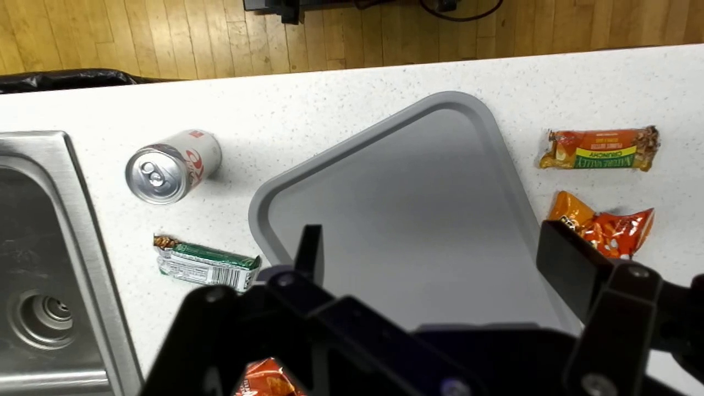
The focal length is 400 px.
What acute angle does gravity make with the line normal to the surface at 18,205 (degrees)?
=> 2 deg
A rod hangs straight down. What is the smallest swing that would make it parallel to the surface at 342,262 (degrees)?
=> 89 deg
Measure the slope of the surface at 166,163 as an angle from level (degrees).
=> 5 deg
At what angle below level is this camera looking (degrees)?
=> 72 deg
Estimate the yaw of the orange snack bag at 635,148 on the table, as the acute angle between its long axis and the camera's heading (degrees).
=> 89 deg
